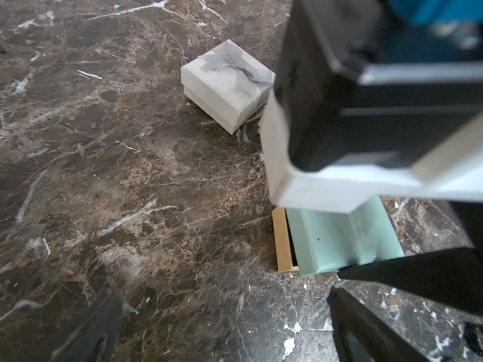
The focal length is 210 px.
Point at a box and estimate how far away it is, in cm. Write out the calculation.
Position in the image: (228, 81)
Edges: (202, 108), (249, 54)
Apparent size = √((249 - 202)² + (108 - 54)²) = 72 px
True size ≈ 7.3 cm
Distance = focal length × true size / apparent size = 210 × 7.3 / 72 = 21.3 cm
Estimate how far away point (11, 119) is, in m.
0.182
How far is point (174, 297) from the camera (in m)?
0.148
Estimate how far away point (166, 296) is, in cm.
14.8
